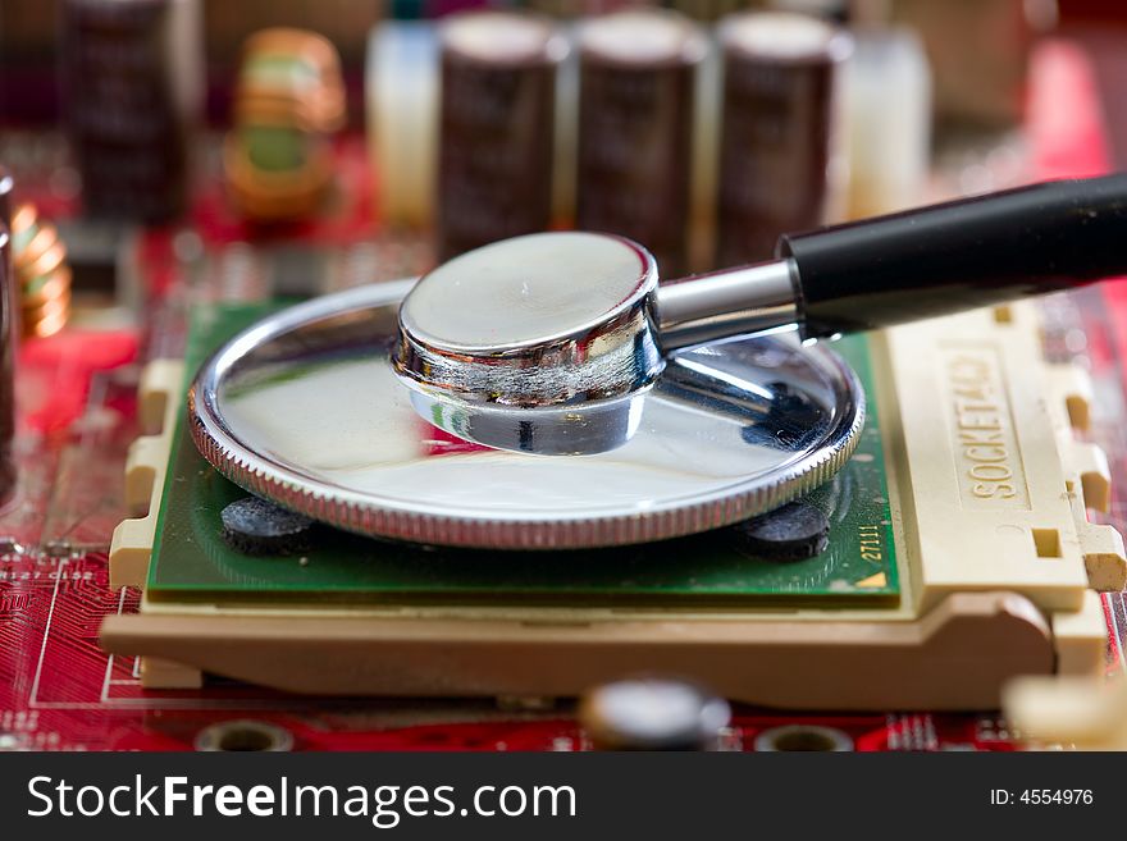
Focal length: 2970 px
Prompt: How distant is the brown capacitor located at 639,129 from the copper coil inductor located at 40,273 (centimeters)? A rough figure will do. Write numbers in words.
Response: Five centimetres

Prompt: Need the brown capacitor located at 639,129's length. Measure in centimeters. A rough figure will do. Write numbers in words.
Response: Two centimetres

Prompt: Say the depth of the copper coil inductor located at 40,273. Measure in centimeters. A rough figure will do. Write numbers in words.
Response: Twenty-three centimetres

